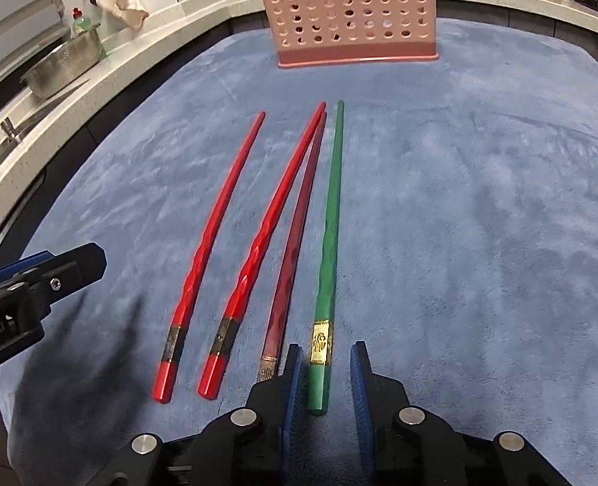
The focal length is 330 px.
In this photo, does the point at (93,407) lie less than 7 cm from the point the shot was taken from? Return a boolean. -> false
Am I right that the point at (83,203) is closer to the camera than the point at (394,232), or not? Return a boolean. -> false
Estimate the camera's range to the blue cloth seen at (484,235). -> around 15.1 cm
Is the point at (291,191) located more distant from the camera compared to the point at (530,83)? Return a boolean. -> false
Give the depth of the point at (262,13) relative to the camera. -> around 67.7 cm
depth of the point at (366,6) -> around 26.8 cm
